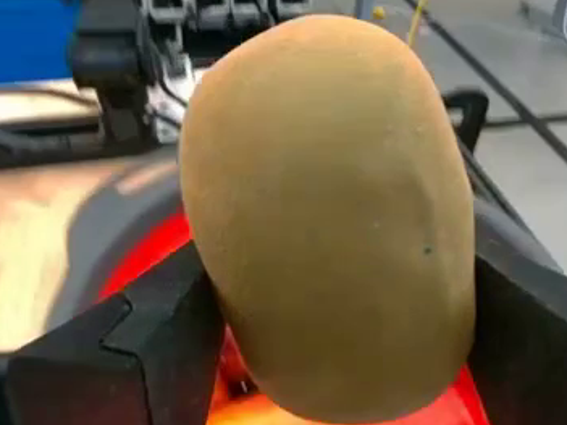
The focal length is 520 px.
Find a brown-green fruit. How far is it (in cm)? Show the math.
Pixel: (327, 220)
Edge pixels: (263, 32), (411, 410)
Span in pixels = √((411 - 263)² + (410 - 32)²) = 406 px
Actual span ≈ 6.6 cm
Distance = focal length · actual span / span in pixels = 520 · 6.6 / 406 = 8.5 cm
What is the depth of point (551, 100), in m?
2.428
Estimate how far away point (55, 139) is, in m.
0.591
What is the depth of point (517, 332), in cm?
7.5
